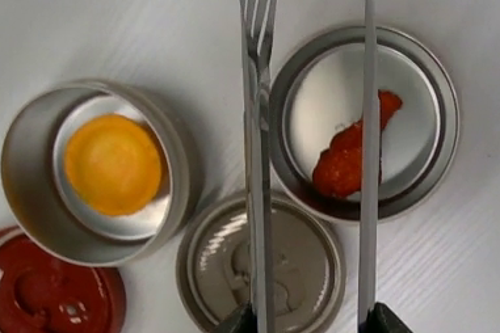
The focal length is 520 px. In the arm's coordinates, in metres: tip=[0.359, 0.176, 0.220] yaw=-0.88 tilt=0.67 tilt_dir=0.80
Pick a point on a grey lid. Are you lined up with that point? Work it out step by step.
Grey lid: pixel (214, 262)
Spot straight below the gripper: (339, 218)
Error right in the picture ≈ -0.088 m
Error up in the picture ≈ -0.039 m
Picture right, in the arm's axes = (cos(yaw), sin(yaw)) = (cos(-0.88), sin(-0.88)) = (0.637, -0.771)
Picture up, in the arm's axes = (-sin(yaw), cos(yaw)) = (0.771, 0.637)
Move = error right × picture right + error up × picture up = -0.088 × (0.637, -0.771) + (-0.039) × (0.771, 0.637) = (-0.086, 0.043) m
Target = tip + move = (0.359, 0.176) + (-0.086, 0.043) = (0.273, 0.219) m
Distance to move = √((-0.086)² + 0.043²) = 0.096 m
Lined up (within 0.02 m)? 0.096 ≥ 0.02, so no
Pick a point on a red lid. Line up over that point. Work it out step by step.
Red lid: pixel (45, 313)
Spot straight below the gripper: (339, 218)
Error right in the picture ≈ -0.220 m
Error up in the picture ≈ -0.083 m
Picture right, in the arm's axes = (cos(yaw), sin(yaw)) = (cos(-0.88), sin(-0.88)) = (0.637, -0.771)
Picture up, in the arm's axes = (-sin(yaw), cos(yaw)) = (0.771, 0.637)
Move = error right × picture right + error up × picture up = -0.220 × (0.637, -0.771) + (-0.083) × (0.771, 0.637) = (-0.204, 0.117) m
Target = tip + move = (0.359, 0.176) + (-0.204, 0.117) = (0.155, 0.293) m
Distance to move = √((-0.204)² + 0.117²) = 0.235 m
Already lined up (within 0.02 m)? 0.235 ≥ 0.02, so no
